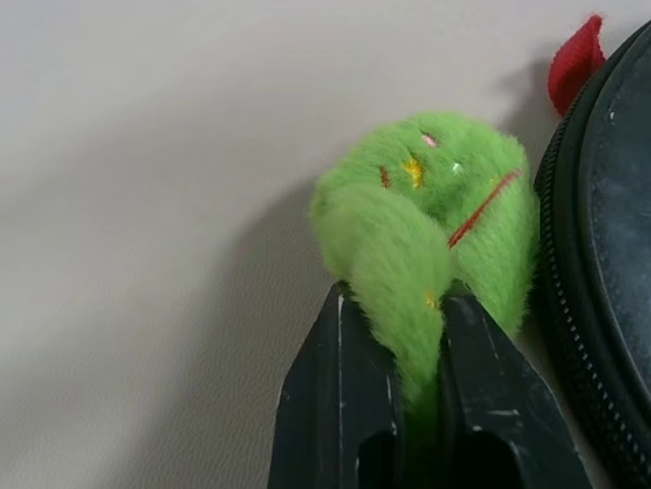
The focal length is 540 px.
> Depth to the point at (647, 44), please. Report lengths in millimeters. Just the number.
123
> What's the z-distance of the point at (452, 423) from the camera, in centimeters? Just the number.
6.0
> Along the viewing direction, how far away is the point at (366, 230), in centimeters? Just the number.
8.2
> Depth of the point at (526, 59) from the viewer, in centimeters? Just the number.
15.8
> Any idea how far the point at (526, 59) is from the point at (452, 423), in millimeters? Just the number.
131
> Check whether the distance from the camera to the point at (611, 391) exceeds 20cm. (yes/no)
no
